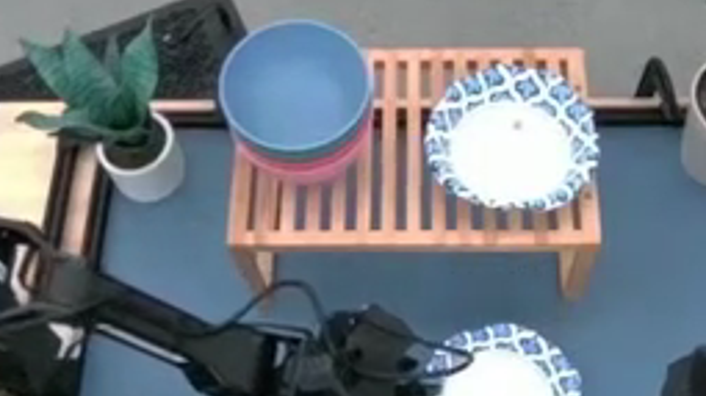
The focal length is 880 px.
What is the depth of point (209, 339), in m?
0.779
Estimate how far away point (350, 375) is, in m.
0.788
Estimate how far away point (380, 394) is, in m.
0.806
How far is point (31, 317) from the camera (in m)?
0.684
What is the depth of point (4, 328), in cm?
68.4
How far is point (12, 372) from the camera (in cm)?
87.8
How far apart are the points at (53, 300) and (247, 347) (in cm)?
18.4
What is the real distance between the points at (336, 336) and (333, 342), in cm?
0.8
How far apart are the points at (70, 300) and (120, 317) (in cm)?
4.5
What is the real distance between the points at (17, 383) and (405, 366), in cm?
40.3
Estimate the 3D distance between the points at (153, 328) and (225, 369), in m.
0.080
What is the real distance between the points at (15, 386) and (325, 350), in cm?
31.7
